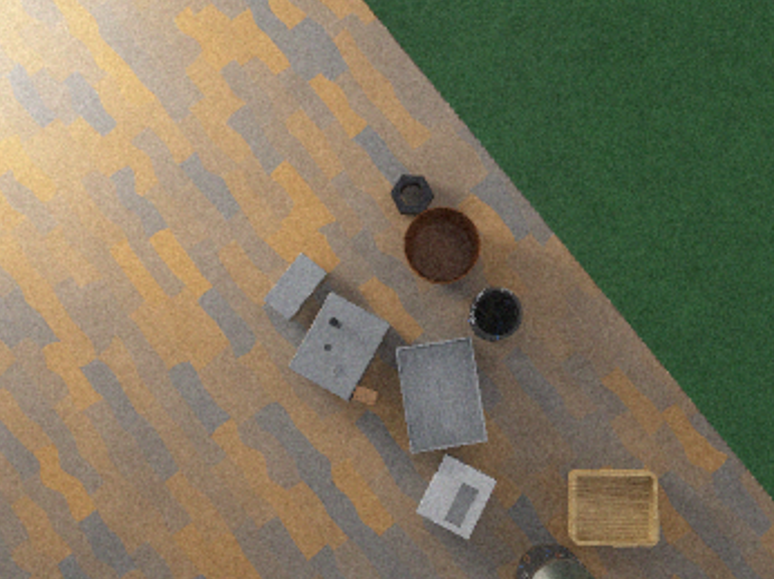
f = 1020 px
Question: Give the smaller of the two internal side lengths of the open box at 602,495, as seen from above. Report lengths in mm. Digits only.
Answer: 63

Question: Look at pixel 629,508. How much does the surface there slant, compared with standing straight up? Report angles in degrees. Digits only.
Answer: 90

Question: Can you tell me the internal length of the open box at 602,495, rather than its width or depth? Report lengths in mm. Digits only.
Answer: 76

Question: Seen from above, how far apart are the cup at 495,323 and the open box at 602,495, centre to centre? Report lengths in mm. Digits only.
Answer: 222

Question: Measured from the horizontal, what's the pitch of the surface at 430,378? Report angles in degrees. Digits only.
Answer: 0

